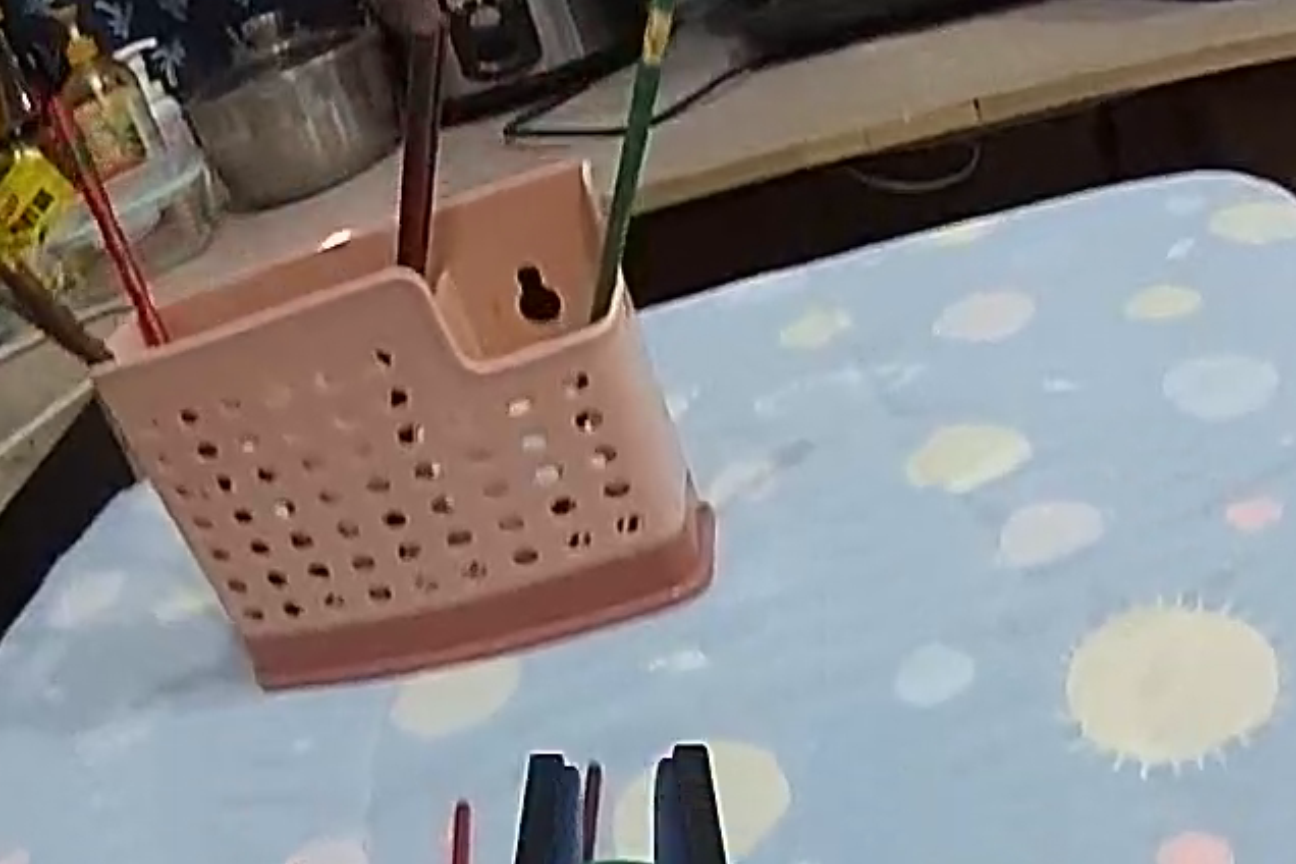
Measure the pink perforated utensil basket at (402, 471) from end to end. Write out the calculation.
Physical span ≈ 15.9 cm
Opposite edges: (332, 244), (474, 656)
Apparent span = √((474 − 332)² + (656 − 244)²) = 436 px
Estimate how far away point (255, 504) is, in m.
0.434
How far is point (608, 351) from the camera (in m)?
0.400
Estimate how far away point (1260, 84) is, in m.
0.801
